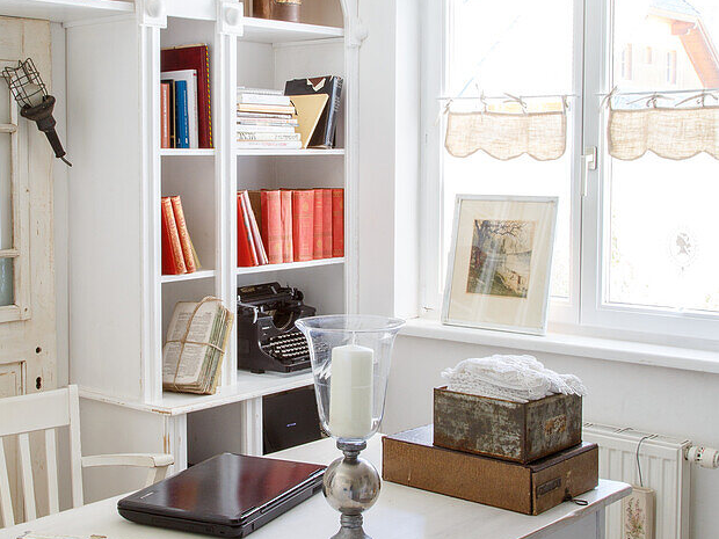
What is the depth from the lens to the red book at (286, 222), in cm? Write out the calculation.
Edge pixels: (286, 189), (287, 263)
True size across the view ~ 26.0 cm
Apparent size = sqrt((287 - 286)**2 + (263 - 189)**2) = 74 px
Focal length ~ 1060 px
Depth = focal length * true size / apparent size = 1060 * 26.0 / 74 = 372.4 cm
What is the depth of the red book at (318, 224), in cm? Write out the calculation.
Edge pixels: (318, 189), (318, 259)
True size across the view ~ 25.9 cm
Apparent size = 259 - 189 = 70 px
Depth = focal length * true size / apparent size = 1060 * 25.9 / 70 = 392.2 cm
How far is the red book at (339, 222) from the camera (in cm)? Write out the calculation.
Edge pixels: (338, 188), (338, 257)
True size across the view ~ 25.8 cm
Apparent size = 257 - 188 = 69 px
Depth = focal length * true size / apparent size = 1060 * 25.8 / 69 = 396.3 cm
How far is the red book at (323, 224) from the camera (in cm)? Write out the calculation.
Edge pixels: (322, 188), (322, 259)
True size across the view ~ 26.1 cm
Apparent size = 259 - 188 = 71 px
Depth = focal length * true size / apparent size = 1060 * 26.1 / 71 = 389.7 cm
